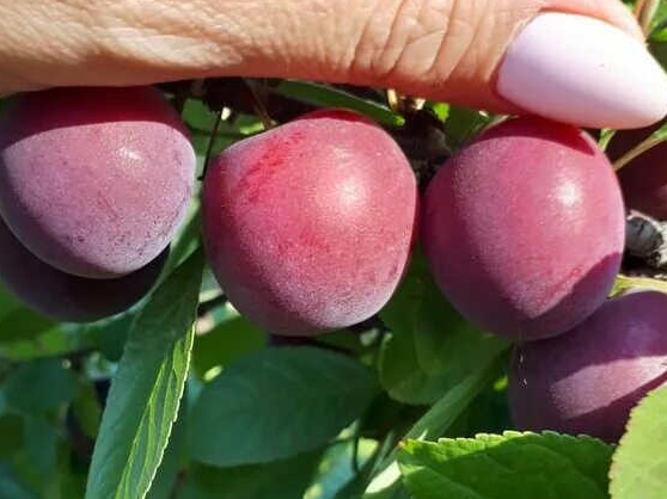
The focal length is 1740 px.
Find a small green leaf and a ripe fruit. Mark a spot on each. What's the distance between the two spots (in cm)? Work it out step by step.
Small green leaf: at (138, 418), depth ~ 19.9 cm
Ripe fruit: at (310, 223), depth ~ 19.5 cm
Difference in the image plane ~ 2.9 cm
Depth difference = 19.9 - 19.5 = 0.4 cm
Total distance = sqrt(difference in the image plane**2 + depth difference**2) = sqrt(2.9**2 + 0.4**2) = 2.9 cm
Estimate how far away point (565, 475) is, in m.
0.204
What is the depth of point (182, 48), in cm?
20.0
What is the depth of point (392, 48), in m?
0.206
